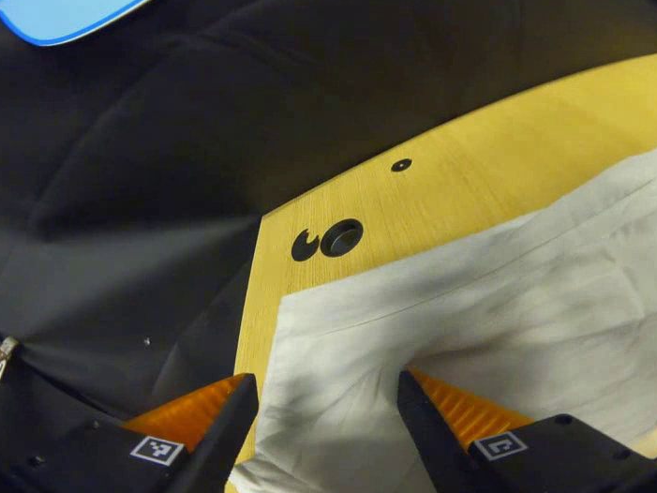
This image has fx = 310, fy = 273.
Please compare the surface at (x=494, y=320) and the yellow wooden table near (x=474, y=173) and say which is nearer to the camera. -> the surface at (x=494, y=320)
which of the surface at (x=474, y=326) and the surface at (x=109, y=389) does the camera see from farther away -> the surface at (x=109, y=389)
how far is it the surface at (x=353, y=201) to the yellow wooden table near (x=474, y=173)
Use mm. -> approximately 148 mm
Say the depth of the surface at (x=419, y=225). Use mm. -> approximately 273 mm
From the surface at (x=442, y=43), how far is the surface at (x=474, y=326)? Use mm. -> approximately 311 mm
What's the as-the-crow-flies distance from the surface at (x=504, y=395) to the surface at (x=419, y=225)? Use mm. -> approximately 188 mm
